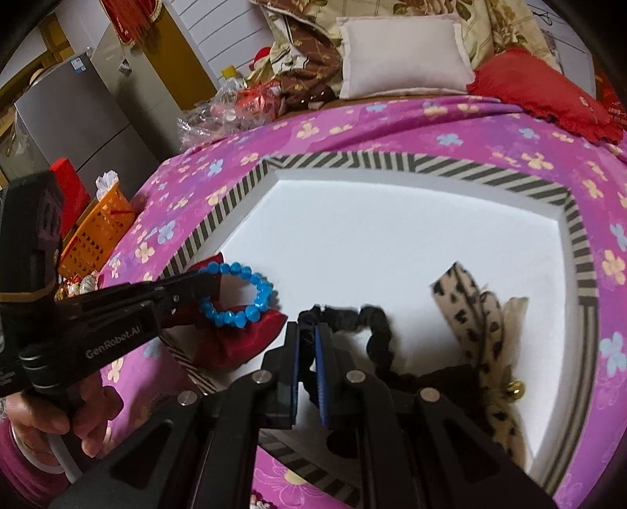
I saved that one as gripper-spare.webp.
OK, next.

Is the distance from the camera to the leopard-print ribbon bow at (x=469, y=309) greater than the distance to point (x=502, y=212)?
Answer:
No.
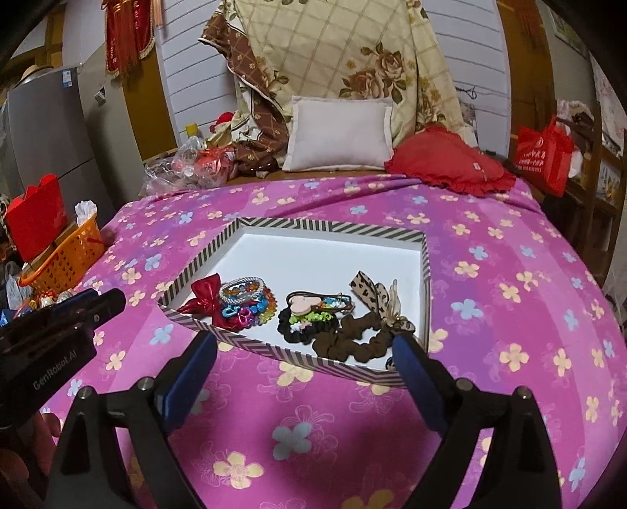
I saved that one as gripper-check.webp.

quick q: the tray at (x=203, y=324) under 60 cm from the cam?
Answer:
Yes.
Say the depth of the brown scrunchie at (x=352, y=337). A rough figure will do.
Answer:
Approximately 24 cm.
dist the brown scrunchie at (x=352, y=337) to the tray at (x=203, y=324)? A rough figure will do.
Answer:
Approximately 16 cm.
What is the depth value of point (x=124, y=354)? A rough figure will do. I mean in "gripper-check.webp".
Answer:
Approximately 26 cm.
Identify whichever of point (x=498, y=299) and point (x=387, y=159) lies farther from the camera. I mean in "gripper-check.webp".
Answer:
Point (x=387, y=159).
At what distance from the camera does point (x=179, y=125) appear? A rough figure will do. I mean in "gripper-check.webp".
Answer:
Approximately 103 cm.
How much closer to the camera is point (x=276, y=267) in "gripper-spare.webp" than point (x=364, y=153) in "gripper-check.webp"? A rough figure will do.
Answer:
55 cm.
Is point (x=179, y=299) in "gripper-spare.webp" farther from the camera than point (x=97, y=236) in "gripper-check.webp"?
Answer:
No.
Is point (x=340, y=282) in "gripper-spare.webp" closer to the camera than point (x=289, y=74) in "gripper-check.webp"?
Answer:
Yes.
